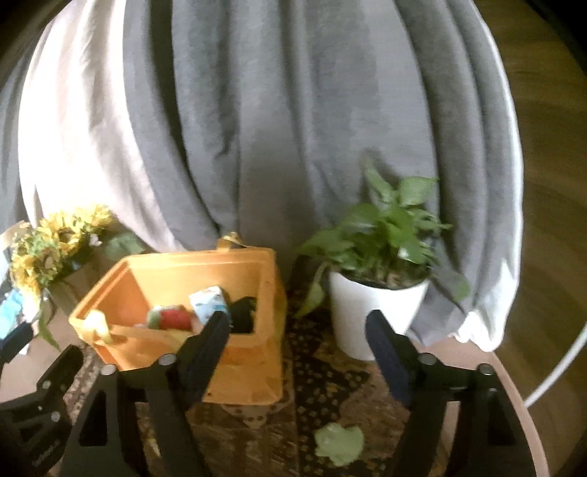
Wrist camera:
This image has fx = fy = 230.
From where the picture was taken, point (394,193) is about 268 millimetres away.
For the bin near (242,367) versus the white pot near (354,316), the deeper object is the white pot.
Relative to the camera, point (217,188) sits at a depth of 353 millimetres.
